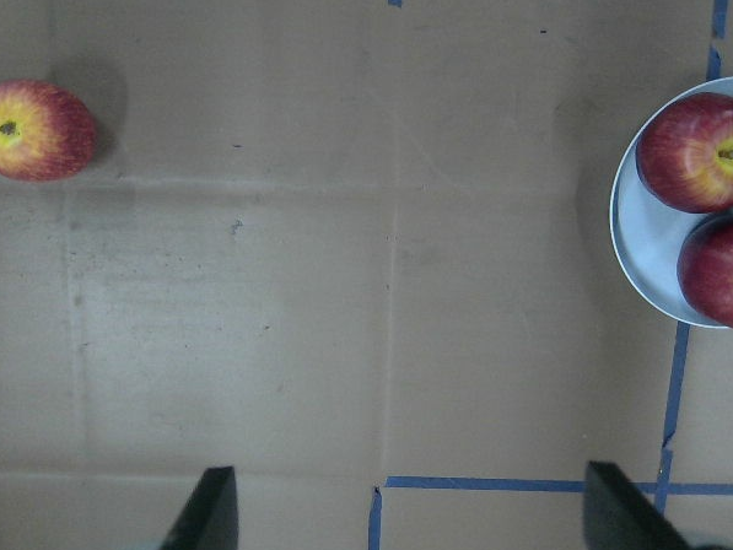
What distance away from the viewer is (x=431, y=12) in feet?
1.347

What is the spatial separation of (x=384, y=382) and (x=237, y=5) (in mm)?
304

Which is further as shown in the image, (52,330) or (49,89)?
(52,330)

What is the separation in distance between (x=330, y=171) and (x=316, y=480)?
25.2 centimetres

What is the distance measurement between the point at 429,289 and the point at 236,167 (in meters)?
0.174

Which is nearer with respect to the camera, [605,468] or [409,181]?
[605,468]

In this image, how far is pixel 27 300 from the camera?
0.447 metres

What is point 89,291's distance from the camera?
44.6 cm

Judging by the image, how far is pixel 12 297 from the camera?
44.7cm

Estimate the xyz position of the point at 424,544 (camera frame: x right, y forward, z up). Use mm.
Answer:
(49, 482, -227)

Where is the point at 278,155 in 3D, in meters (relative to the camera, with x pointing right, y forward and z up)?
(-0.066, 0.428, 0.090)

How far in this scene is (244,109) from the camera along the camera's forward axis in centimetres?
42.3

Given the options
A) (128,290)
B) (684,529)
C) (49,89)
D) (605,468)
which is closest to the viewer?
(605,468)

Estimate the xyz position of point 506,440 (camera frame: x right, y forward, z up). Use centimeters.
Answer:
(11.4, 46.6, -13.5)

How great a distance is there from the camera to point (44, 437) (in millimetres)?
467

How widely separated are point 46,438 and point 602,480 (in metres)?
0.469

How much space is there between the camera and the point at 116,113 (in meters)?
0.424

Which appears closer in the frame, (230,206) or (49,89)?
(49,89)

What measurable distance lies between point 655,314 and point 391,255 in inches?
8.36

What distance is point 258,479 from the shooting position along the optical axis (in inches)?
18.62

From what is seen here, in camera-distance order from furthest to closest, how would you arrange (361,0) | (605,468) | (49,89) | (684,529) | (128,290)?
(684,529), (128,290), (361,0), (49,89), (605,468)

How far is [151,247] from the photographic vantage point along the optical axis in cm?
44.0

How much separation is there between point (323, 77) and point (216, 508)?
35.1 cm
